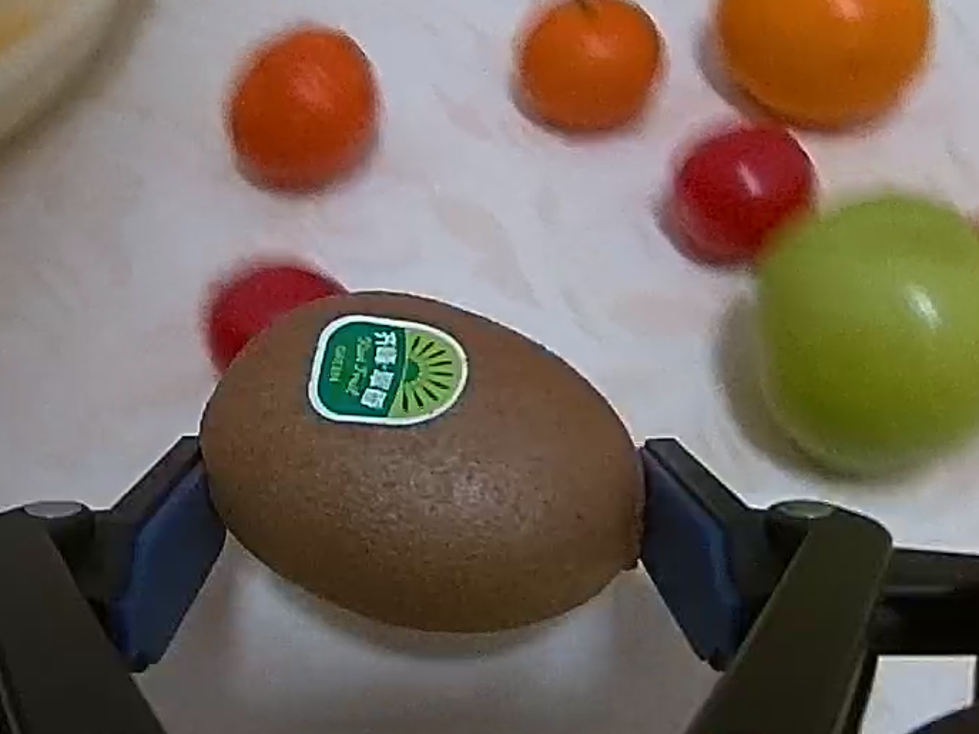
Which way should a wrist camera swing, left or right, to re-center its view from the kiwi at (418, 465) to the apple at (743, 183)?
right

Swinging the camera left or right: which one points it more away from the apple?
left

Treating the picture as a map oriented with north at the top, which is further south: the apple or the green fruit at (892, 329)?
the green fruit

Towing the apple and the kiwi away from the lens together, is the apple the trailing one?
no

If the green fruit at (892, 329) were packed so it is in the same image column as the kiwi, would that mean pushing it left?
yes

